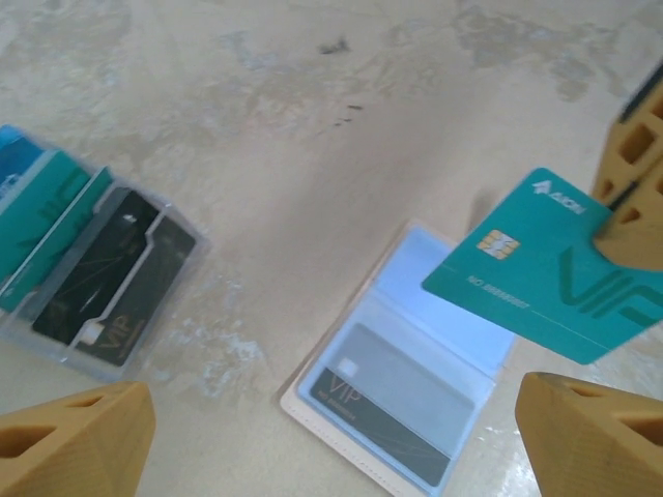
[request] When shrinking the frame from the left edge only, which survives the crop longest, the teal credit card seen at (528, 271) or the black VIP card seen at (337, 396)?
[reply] the teal credit card
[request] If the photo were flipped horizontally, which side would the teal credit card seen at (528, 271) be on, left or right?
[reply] left
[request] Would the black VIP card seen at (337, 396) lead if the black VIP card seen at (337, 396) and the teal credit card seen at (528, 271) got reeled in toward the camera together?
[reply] no
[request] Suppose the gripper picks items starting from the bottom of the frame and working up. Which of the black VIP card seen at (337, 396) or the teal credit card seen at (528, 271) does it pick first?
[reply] the black VIP card
